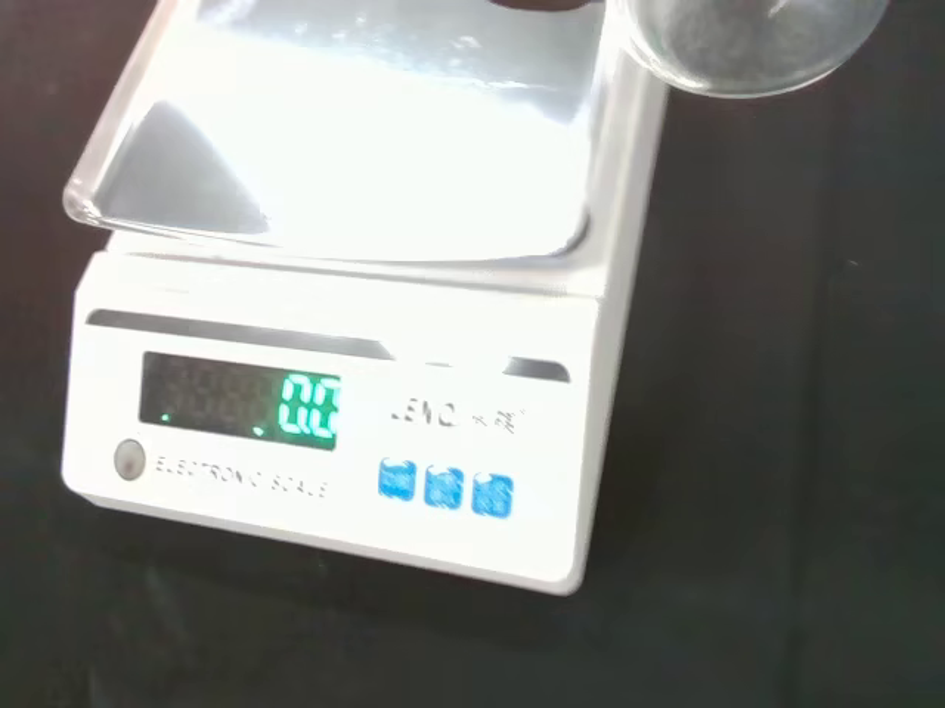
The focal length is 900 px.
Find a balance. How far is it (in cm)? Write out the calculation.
Location: (352, 301)
Endpoints: (68, 210), (626, 306)
Size in pixels = sqrt((626 - 68)**2 + (306 - 210)**2) = 566 px
Real size ~ 19.4 cm
Distance = focal length * real size / size in pixels = 900 * 19.4 / 566 = 30.8 cm
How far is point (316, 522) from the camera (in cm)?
30.2
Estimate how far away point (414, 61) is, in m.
0.33
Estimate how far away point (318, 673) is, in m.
0.30
